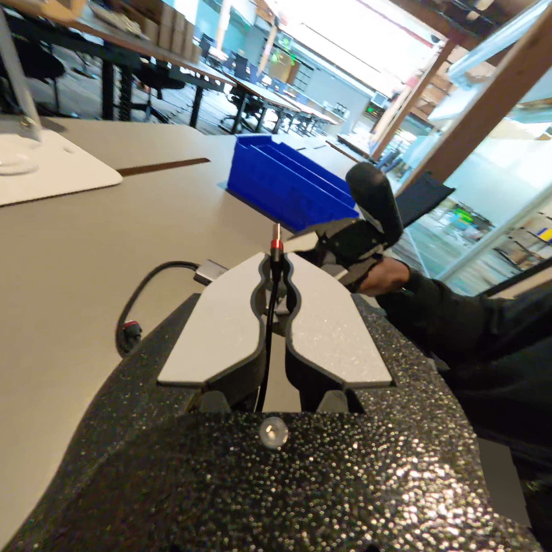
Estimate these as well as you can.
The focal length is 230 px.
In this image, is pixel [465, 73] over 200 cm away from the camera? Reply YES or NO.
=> YES
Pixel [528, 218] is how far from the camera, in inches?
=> roughly 91.2 in
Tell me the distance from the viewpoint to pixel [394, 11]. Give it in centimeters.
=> roughly 433.1 cm
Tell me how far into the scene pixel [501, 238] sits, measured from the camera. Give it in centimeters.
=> roughly 248.9 cm
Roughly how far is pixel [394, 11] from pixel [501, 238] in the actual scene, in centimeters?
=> roughly 491.4 cm
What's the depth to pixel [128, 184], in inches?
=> roughly 13.9 in
